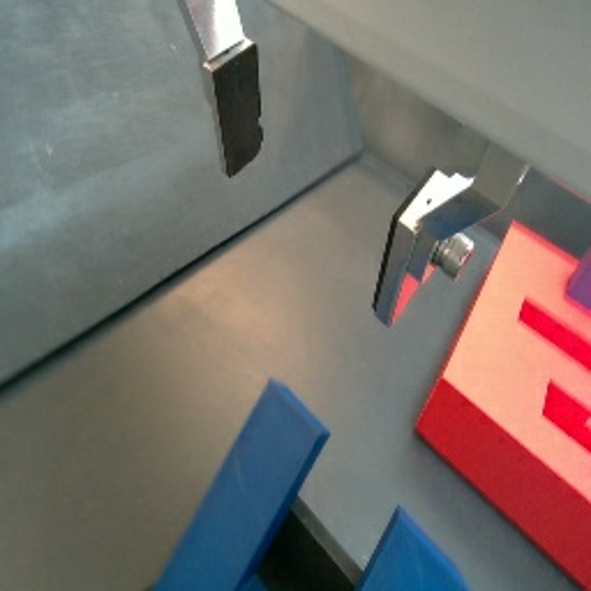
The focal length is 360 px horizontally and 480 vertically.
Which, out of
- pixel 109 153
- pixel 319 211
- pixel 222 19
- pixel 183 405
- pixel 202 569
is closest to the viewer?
pixel 222 19

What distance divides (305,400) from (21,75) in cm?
27.8

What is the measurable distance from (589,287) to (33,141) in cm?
46.7

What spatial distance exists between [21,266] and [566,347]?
436 mm

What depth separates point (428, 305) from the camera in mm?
374

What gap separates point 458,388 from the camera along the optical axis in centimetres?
24.3

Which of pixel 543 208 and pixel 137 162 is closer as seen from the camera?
pixel 137 162

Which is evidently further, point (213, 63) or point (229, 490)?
point (229, 490)

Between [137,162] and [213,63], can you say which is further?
[137,162]

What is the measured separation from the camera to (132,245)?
0.30m

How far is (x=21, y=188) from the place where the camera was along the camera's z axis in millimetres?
253

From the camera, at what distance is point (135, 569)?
0.20 m

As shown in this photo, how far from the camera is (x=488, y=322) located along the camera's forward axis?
29.0cm

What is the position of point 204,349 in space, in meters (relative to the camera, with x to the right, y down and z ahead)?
(-0.068, 0.033, 0.289)

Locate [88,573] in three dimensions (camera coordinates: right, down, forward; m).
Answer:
(-0.107, 0.112, 0.191)

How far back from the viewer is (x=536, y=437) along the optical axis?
0.757 ft

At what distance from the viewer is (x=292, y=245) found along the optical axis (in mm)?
387

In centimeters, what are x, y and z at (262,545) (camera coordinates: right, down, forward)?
(-1.2, 8.4, 16.0)

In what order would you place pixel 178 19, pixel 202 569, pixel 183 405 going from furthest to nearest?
pixel 178 19
pixel 183 405
pixel 202 569

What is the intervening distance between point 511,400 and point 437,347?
9.8cm

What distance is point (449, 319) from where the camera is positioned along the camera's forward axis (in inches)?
14.46

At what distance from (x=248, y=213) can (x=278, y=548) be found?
255 mm

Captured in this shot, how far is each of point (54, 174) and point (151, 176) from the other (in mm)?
75
